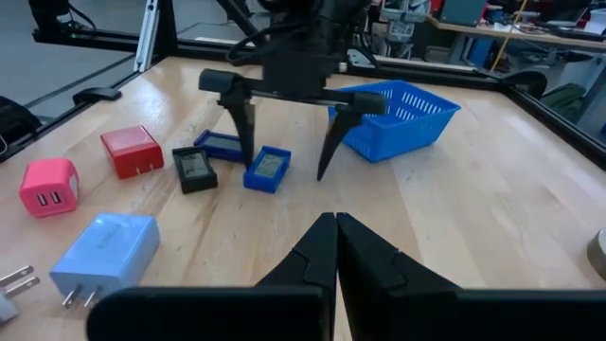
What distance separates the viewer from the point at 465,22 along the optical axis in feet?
5.965

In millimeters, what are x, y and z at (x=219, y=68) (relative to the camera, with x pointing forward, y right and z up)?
(603, -168, 204)

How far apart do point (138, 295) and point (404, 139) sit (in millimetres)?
373

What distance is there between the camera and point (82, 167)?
31.6cm

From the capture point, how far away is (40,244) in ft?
0.772

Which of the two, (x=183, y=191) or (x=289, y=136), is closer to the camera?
(x=183, y=191)

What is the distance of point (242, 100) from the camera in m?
0.292

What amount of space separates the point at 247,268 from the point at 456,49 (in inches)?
98.46

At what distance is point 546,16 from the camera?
8.494ft

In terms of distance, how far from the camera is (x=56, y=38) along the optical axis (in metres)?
0.632

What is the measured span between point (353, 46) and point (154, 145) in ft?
1.530

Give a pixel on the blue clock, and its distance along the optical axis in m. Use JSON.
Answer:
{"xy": [268, 170], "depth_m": 0.323}

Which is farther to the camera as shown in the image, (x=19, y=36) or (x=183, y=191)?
(x=19, y=36)

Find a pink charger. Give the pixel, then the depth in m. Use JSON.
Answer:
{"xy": [49, 186], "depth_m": 0.246}

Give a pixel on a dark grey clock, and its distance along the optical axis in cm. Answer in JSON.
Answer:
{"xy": [193, 170], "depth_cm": 30.9}

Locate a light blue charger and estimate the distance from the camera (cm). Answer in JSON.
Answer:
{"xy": [104, 248], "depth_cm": 20.3}

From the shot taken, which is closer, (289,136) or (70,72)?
(289,136)

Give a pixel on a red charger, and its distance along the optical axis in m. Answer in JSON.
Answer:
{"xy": [133, 150], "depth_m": 0.305}

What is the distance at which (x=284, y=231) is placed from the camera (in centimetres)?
27.1

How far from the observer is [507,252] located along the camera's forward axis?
0.904 ft

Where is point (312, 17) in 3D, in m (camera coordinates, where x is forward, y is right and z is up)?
(0.270, 0.007, 0.136)

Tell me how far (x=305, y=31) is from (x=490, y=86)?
0.550 m
